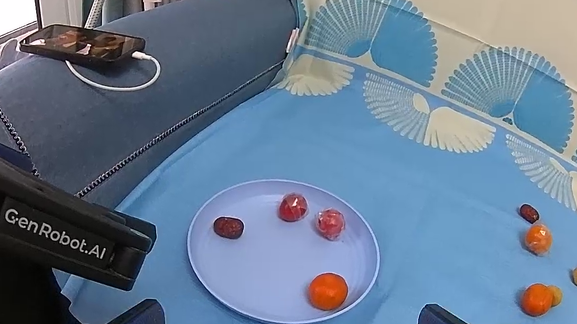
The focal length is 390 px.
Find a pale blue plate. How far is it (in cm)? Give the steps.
Location: (253, 281)
Edge pixels: (187, 231), (378, 273)
Size in the image = √((378 - 187)² + (273 - 231)²) = 196 px
True size ≈ 20.1 cm
Depth = focal length × true size / size in the image = 390 × 20.1 / 196 = 40.0 cm
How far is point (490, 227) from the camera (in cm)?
49.4
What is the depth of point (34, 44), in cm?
37.3
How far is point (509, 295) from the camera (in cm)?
40.9
